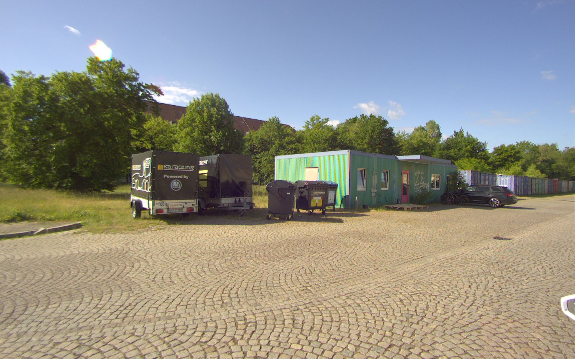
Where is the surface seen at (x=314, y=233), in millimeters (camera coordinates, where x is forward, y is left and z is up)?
(8172, -683, -1378)

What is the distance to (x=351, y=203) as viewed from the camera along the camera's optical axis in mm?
15458

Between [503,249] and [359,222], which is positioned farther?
[359,222]

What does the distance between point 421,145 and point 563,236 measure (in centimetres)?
5934

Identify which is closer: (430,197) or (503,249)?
(503,249)

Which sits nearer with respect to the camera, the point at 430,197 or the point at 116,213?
the point at 116,213

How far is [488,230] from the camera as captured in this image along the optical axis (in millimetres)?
9726

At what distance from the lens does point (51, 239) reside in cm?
716

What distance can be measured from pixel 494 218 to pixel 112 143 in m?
26.9

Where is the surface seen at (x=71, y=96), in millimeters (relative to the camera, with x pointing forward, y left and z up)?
(23873, 17709, 6642)

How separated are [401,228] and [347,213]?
341 centimetres

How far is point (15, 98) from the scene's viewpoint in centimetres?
2161

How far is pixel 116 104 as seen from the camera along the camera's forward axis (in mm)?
29232

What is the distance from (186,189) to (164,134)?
3865cm

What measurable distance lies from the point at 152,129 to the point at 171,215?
38.1m

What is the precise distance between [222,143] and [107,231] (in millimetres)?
28600

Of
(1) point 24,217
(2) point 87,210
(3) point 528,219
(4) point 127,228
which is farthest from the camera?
(3) point 528,219

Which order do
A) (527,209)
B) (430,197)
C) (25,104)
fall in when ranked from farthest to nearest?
(25,104) > (430,197) > (527,209)

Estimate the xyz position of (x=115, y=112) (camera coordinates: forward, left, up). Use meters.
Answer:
(27.56, 16.26, 6.25)

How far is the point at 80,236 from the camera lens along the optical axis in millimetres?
7499

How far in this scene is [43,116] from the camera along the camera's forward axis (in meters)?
21.3

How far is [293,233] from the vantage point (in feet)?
27.7

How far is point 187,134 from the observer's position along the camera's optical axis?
3580cm
